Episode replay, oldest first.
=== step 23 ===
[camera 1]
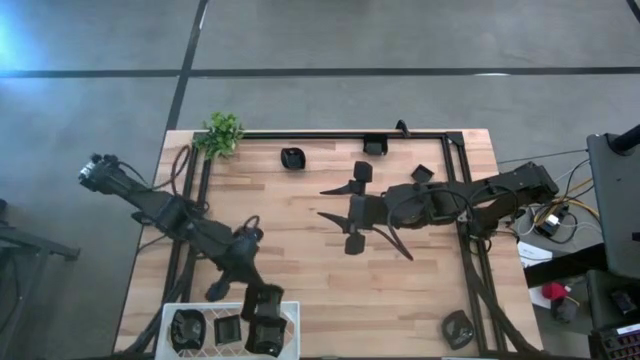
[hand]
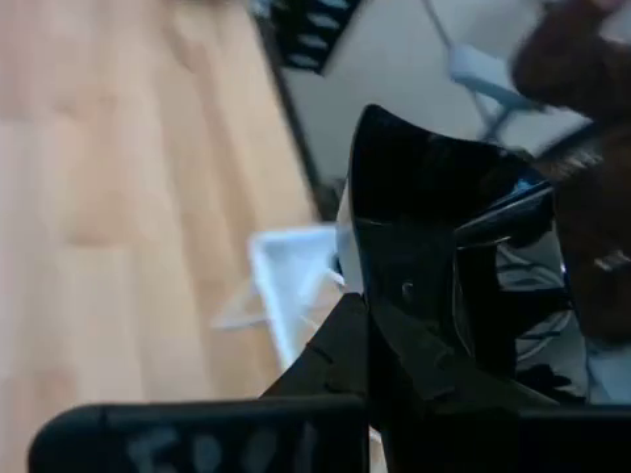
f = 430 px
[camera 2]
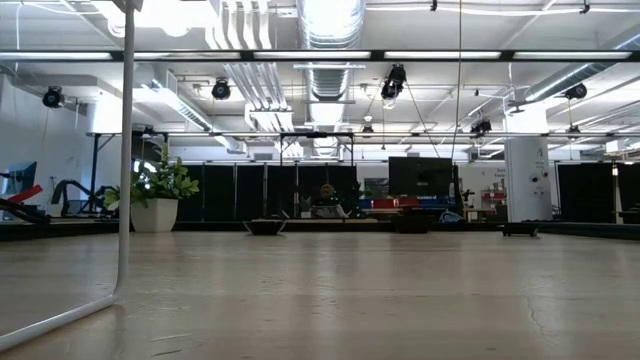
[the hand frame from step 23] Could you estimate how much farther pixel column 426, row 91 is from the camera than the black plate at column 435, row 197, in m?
1.843
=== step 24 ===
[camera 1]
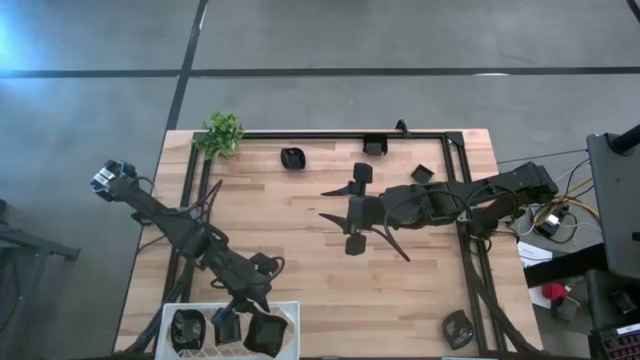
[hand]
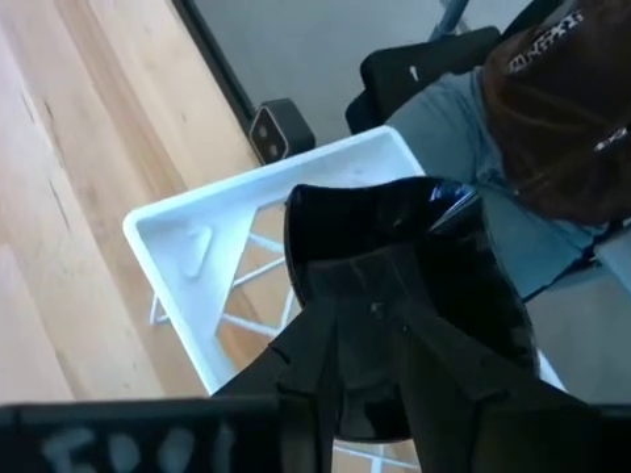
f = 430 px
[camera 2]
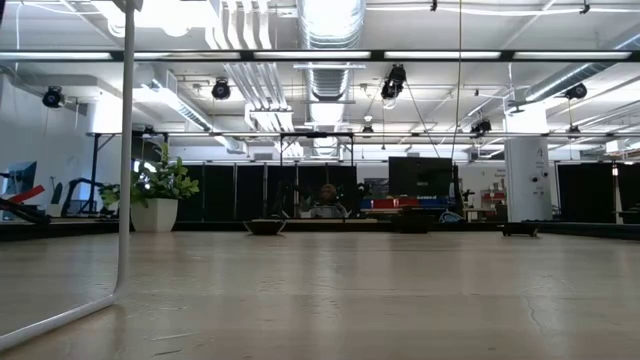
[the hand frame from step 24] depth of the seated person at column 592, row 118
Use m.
0.584
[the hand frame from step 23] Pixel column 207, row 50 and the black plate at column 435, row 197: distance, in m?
0.436
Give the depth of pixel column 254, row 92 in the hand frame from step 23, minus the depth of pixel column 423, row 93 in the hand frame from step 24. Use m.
-0.249
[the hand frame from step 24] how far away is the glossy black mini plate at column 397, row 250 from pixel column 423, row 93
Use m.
0.640
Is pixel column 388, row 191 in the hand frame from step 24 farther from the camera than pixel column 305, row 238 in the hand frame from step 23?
Nope.
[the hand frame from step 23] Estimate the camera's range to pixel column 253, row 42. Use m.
0.538
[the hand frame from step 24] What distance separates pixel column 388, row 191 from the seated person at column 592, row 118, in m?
0.569
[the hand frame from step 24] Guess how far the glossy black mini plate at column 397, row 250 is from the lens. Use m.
0.185
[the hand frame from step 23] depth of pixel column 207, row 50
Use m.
0.501
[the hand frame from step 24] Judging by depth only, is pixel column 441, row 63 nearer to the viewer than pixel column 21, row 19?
Nope.
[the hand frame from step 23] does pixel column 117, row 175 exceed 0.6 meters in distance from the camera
Nope.
